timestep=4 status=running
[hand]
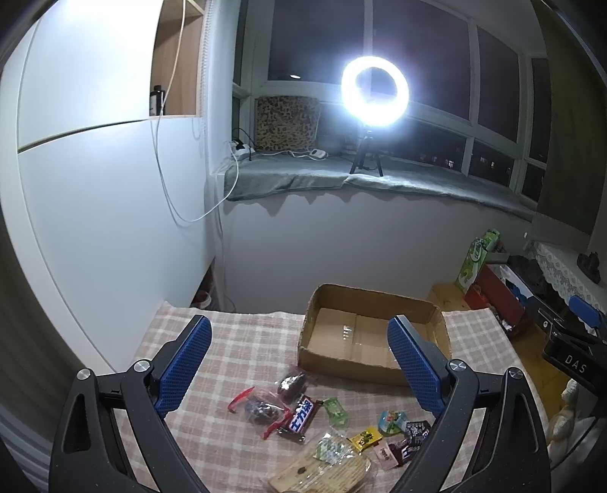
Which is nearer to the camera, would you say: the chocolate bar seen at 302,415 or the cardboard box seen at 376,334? the chocolate bar
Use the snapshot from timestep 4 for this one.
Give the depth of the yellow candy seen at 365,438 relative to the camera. 237 millimeters
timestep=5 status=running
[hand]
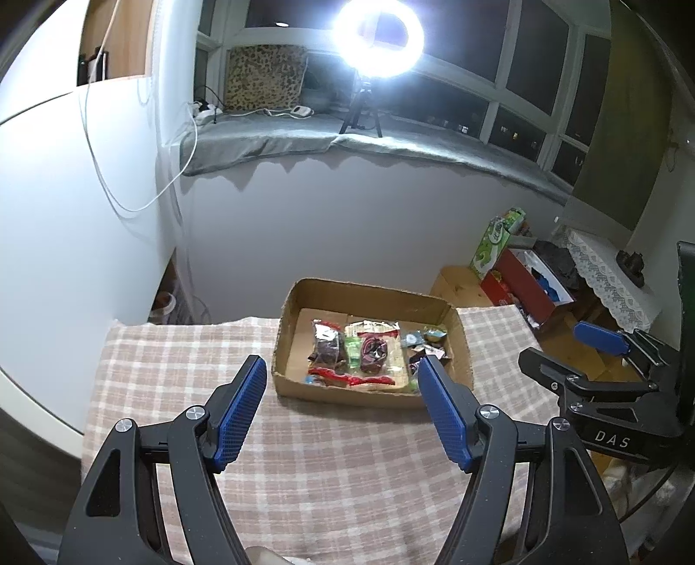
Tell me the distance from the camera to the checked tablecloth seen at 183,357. 332 millimeters
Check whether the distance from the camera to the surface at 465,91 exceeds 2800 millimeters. nope
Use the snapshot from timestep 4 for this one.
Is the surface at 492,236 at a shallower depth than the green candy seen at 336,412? nope
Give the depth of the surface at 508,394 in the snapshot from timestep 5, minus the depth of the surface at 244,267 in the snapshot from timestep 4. -542 millimeters
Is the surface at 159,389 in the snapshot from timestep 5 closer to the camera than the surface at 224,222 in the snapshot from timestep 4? yep
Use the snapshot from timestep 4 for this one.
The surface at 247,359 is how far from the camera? 363 millimeters
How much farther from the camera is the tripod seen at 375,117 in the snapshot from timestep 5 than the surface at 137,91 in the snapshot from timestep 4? 394 millimeters
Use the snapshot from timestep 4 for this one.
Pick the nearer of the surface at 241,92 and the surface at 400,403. the surface at 400,403
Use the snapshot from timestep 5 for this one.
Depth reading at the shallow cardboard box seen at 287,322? 365 millimeters
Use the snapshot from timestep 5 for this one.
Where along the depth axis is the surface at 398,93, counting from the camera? 1130 millimeters
